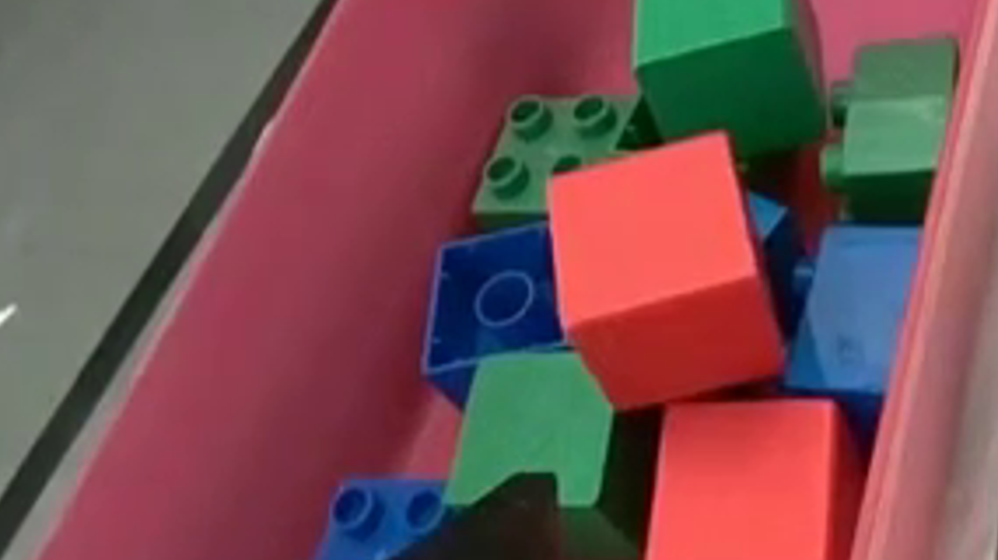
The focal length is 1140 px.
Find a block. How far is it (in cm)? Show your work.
Position in the image: (660, 274)
Edge pixels: (625, 155), (691, 398)
Size in pixels = √((691 - 625)² + (398 - 155)²) = 252 px
Physical size ≈ 4.1 cm
Depth = focal length · physical size / size in pixels = 1140 · 4.1 / 252 = 18.5 cm
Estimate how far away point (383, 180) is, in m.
0.234
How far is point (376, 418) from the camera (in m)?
0.233
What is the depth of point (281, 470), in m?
0.212
